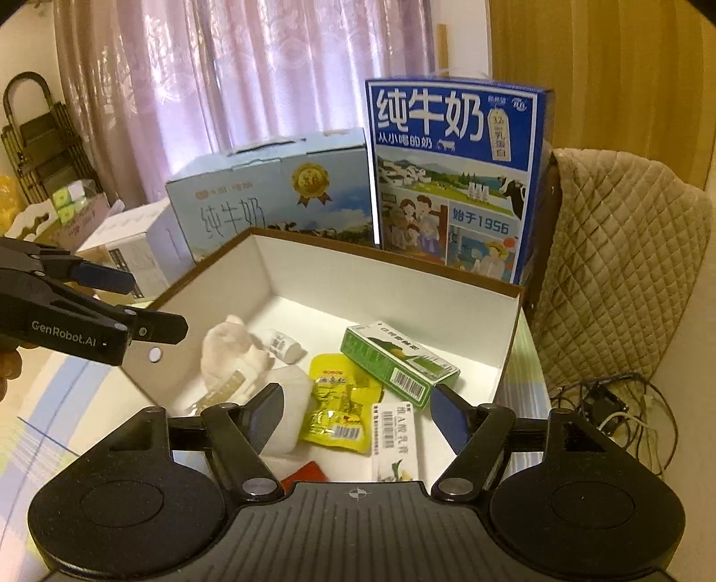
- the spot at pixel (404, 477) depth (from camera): 24.9 centimetres
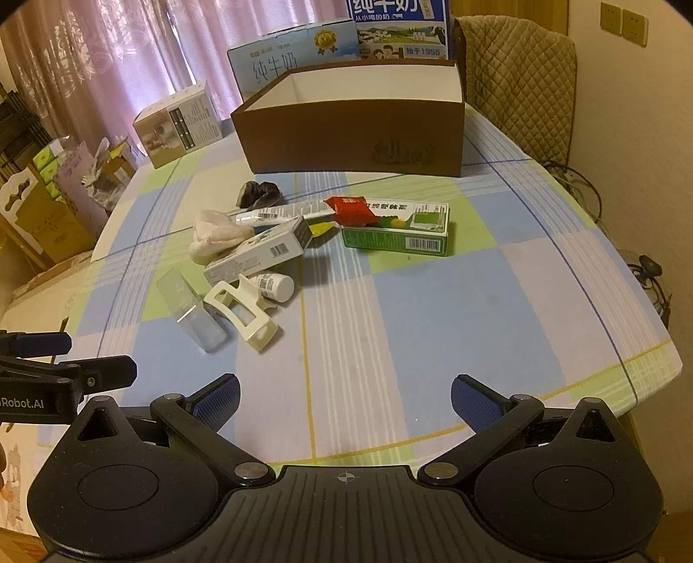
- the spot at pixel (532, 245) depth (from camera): 32.5 centimetres
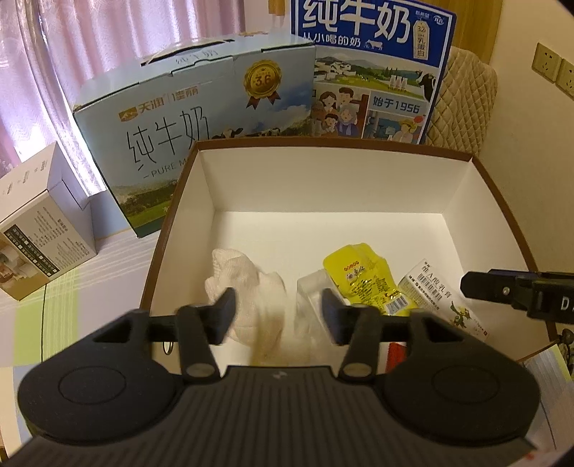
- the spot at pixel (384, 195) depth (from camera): 32.7 centimetres
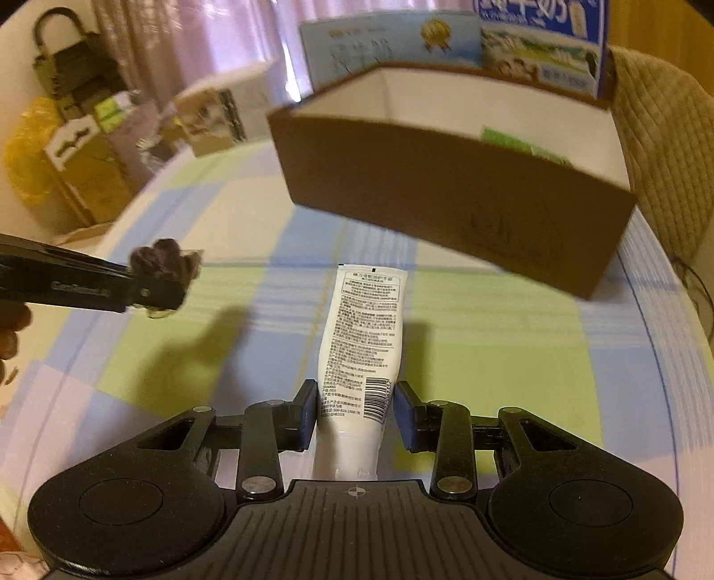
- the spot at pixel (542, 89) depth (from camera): 30.5 centimetres
